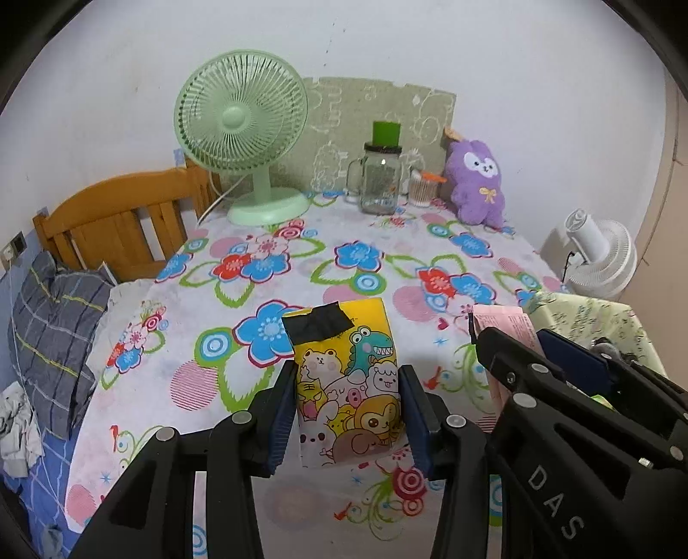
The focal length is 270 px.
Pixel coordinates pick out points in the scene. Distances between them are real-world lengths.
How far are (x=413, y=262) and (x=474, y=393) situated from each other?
221mm

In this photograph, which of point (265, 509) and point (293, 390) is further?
point (265, 509)

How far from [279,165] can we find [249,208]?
0.541 ft

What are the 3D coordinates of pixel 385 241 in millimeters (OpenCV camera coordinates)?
(64, -98, 429)

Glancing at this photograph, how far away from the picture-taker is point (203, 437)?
69 mm

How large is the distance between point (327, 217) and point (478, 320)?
0.416 metres

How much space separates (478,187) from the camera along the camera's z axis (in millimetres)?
474

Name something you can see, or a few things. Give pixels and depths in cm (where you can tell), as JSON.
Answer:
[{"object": "white fan", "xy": [602, 258]}, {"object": "small cotton-swab jar", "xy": [422, 189], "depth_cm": 53.1}, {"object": "purple plush toy", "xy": [475, 181], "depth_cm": 47.4}, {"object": "wooden headboard", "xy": [116, 224]}, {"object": "green desk fan", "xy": [241, 142], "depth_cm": 32.1}, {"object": "green lid", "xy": [386, 134], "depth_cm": 40.7}]

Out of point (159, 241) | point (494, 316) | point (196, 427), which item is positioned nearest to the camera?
point (494, 316)

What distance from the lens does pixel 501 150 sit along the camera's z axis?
0.521 meters

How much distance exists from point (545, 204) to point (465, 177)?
1.267 ft

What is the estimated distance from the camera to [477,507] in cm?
4.1

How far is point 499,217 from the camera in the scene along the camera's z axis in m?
0.497

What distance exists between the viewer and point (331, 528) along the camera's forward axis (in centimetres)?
14.0

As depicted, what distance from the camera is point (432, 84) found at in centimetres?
42.4

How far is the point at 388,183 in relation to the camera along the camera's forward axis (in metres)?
0.462

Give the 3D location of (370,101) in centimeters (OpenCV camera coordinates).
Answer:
(5.2, -43.8, 46.2)

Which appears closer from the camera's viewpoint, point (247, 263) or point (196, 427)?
point (196, 427)
